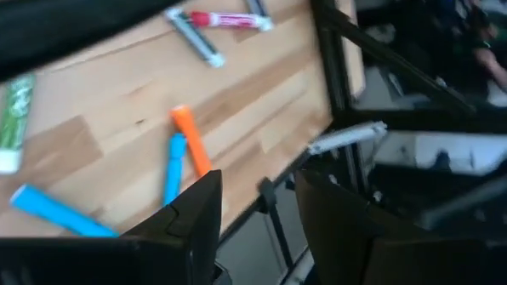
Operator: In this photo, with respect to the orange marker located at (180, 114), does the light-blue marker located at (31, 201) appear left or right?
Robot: Left
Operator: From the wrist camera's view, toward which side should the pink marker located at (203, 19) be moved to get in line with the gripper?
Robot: Right
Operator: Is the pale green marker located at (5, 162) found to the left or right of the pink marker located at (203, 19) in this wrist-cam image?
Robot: Left
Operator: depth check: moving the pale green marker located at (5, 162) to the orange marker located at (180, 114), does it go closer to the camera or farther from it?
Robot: Farther
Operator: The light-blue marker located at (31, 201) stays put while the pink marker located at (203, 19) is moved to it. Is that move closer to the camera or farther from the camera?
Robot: Closer
